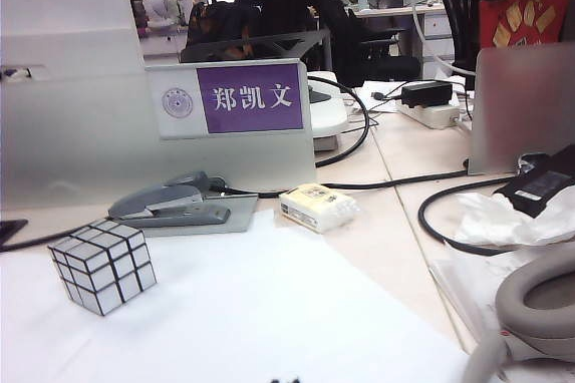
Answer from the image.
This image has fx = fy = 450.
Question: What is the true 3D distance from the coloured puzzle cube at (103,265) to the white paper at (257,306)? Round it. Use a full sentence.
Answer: Measured point to point, the coloured puzzle cube at (103,265) and the white paper at (257,306) are 5 in apart.

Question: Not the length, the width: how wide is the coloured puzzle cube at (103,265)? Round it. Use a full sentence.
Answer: To fit around the coloured puzzle cube at (103,265), the fingers should spread 3 in.

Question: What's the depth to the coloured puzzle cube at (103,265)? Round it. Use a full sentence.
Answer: The range from the camera to the coloured puzzle cube at (103,265) is 15 in.

